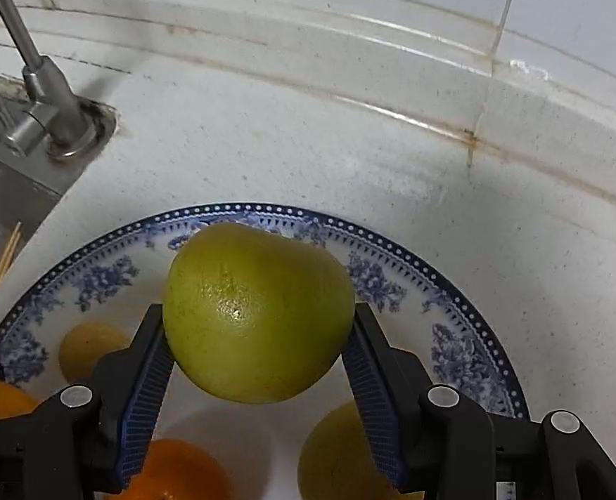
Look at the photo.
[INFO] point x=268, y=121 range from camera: 22.1 centimetres.
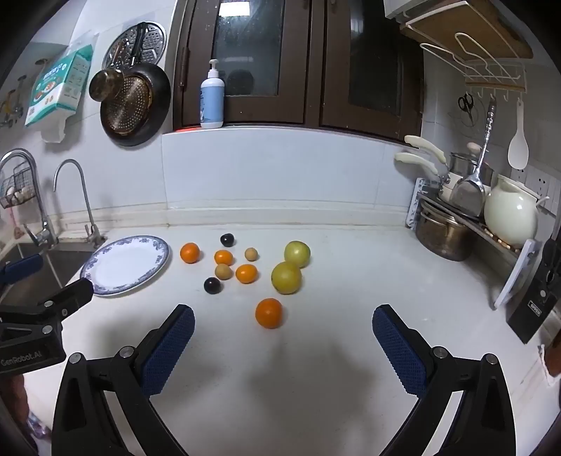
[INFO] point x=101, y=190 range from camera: 46.3 centimetres.
